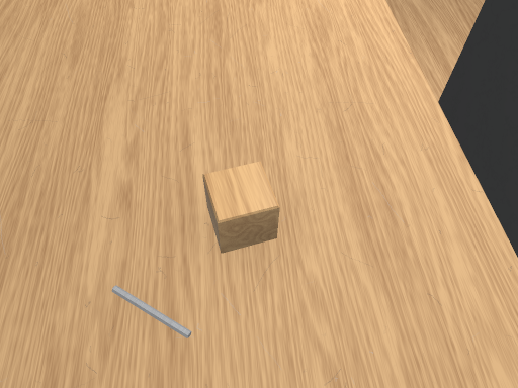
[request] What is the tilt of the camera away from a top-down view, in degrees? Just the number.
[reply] 36
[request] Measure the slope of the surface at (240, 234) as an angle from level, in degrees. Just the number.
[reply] 90
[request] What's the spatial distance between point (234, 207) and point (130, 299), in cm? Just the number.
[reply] 10.2
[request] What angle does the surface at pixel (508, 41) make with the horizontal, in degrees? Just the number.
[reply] 90
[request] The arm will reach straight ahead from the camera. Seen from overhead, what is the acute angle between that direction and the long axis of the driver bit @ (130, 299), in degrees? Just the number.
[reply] 61
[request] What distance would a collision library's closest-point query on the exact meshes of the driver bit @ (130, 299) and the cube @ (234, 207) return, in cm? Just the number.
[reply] 6.3
